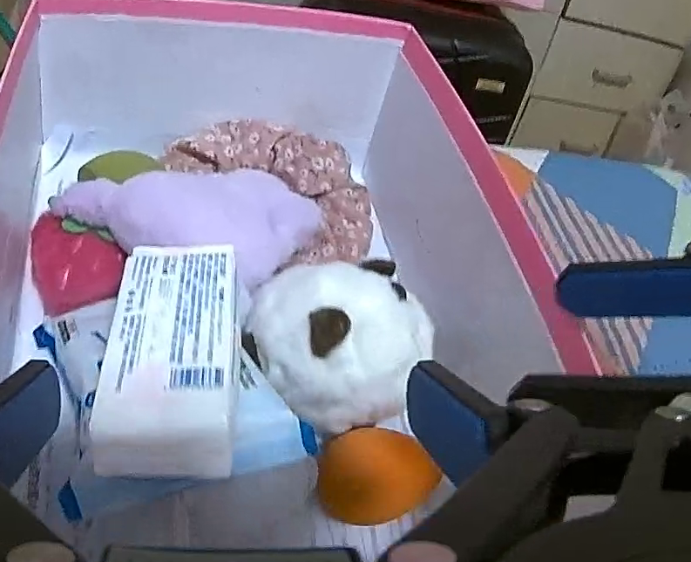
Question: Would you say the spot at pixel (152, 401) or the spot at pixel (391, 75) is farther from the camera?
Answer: The spot at pixel (391, 75)

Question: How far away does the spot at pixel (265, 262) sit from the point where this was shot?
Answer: Approximately 26.5 centimeters

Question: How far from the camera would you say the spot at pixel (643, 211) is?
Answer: Approximately 47.3 centimeters

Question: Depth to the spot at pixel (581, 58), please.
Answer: Approximately 118.3 centimeters

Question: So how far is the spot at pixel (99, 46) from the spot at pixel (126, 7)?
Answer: Approximately 2.6 centimeters

